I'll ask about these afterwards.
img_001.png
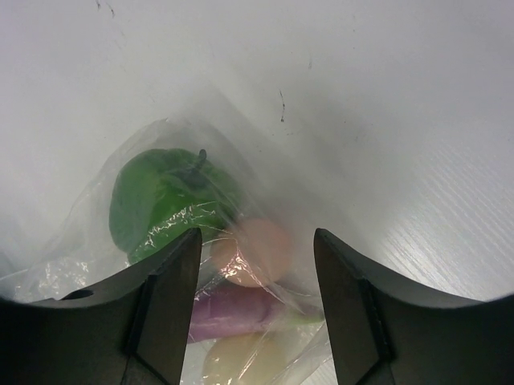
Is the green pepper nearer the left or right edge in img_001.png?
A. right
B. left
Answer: B
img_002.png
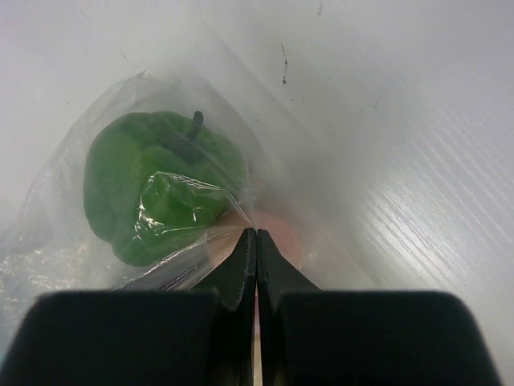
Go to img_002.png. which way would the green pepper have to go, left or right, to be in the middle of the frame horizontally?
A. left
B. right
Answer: B
